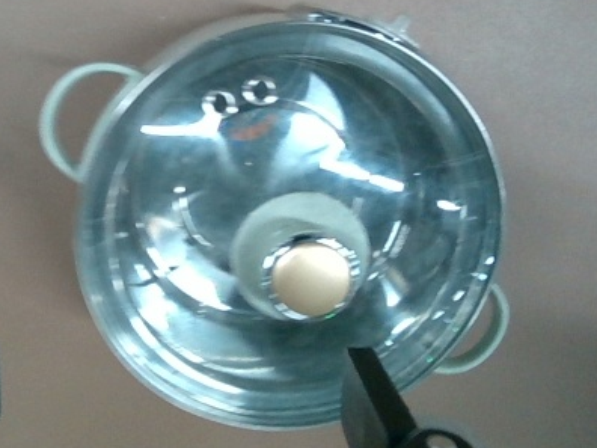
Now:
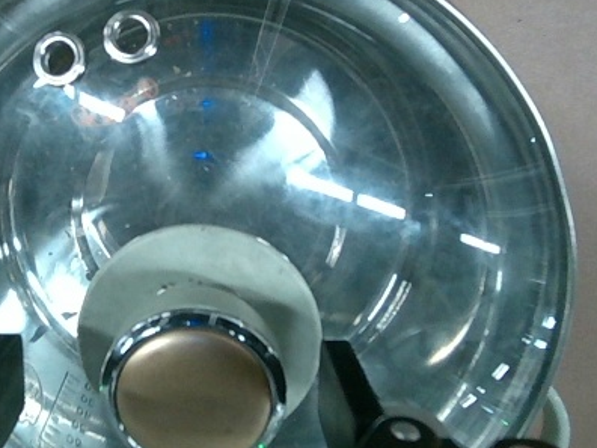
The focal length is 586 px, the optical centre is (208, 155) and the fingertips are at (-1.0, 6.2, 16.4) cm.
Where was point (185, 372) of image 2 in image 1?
[310, 265]
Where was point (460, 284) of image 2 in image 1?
[439, 229]
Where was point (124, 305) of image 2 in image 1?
[263, 239]
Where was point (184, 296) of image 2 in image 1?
[301, 228]
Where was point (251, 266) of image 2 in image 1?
[330, 213]
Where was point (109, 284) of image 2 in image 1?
[255, 228]
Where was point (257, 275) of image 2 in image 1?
[333, 218]
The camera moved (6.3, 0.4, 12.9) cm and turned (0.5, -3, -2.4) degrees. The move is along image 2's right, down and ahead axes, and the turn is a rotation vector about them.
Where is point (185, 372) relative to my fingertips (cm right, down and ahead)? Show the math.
In image 1: (310, 265)
Lens distortion: small
Without the rotation = (310, 265) rotated by (-0.5, 3, 2.4) degrees = (337, 276)
Disparity in x = 337 − 185 = 152 px
Pixels from centre = 337 − 208 = 129 px
Depth = (focal length × move right − pixels from centre × move ahead) ÷ disparity = (586 × 6.3 − 129 × 12.9) ÷ 152 = (3691.8 − 1664.1) ÷ 152 = 2027.7 ÷ 152 = 13.3 cm
Right of the camera = (x − centre x) × depth ÷ focal length = (185 − 208) × 13.3 ÷ 586 = -0.5 cm
Down from the camera = (y − centre y) × depth ÷ focal length = (372 − 155) × 13.3 ÷ 586 = 4.9 cm
Offset = (right, down, depth) − fingertips = (-0.5, 4.9, 13.3) − (-1.0, 6.2, 16.4) = (0.5, -1.3, -3.1) cm
Between the fingers? maybe
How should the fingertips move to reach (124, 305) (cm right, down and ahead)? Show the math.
In image 1: (263, 239)
Lens distortion: small
Without the rotation = (263, 239) rotated by (-0.5, 3, 2.4) degrees = (291, 248)
Disparity in x = 291 − 124 = 167 px
Pixels from centre = 291 − 208 = 83 px
Depth = (focal length × move right − pixels from centre × move ahead) ÷ disparity = (586 × 6.3 − 83 × 12.9) ÷ 167 = (3691.8 − 1070.7) ÷ 167 = 2621.1 ÷ 167 = 15.7 cm
Right of the camera = (x − centre x) × depth ÷ focal length = (124 − 208) × 15.7 ÷ 586 = -2.3 cm
Down from the camera = (y − centre y) × depth ÷ focal length = (305 − 155) × 15.7 ÷ 586 = 4.0 cm
Offset = (right, down, depth) − fingertips = (-2.3, 4.0, 15.7) − (-1.0, 6.2, 16.4) = (-1.3, -2.2, -0.7) cm
Between the fingers? no
